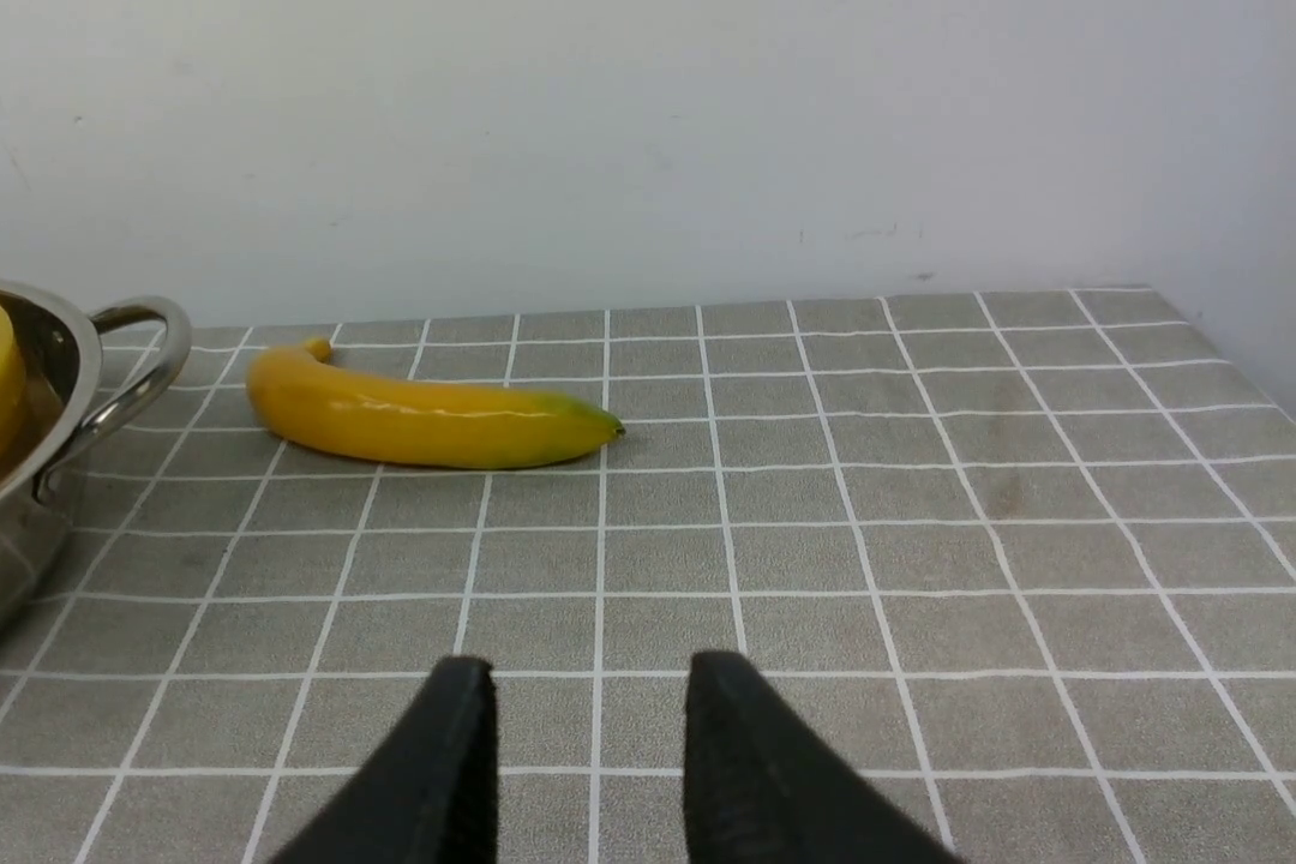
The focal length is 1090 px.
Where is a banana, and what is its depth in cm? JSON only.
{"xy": [435, 424], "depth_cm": 45.1}
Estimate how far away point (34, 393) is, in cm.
40.5
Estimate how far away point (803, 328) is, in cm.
55.9
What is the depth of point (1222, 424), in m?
0.45
